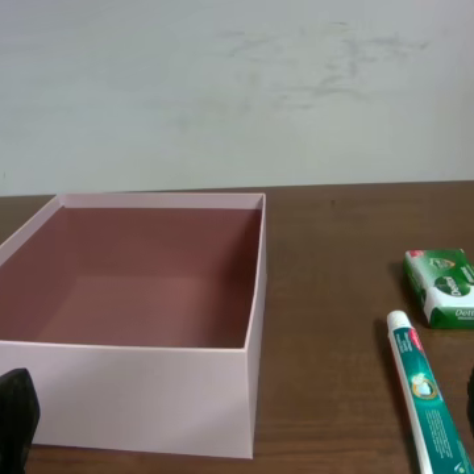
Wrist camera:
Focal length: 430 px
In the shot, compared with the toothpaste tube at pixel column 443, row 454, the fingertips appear higher.
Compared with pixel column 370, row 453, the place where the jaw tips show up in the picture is higher.
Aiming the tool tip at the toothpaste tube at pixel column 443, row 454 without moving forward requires 4.5 in to the right and 5.6 in down.
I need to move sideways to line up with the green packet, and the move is 6.9 in to the right.
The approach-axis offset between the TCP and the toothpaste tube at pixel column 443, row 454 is 3.8 in.
